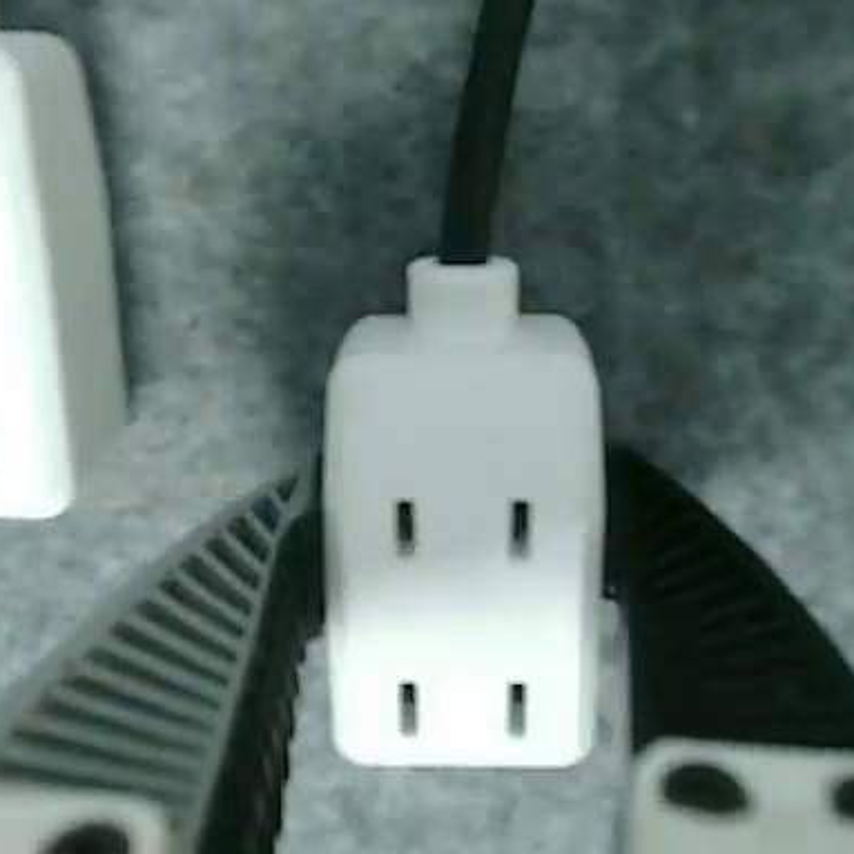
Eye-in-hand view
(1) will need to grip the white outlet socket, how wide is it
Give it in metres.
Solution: Around 0.029 metres
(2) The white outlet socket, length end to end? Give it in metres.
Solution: Around 0.056 metres
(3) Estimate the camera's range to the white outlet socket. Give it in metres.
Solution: Around 0.102 metres
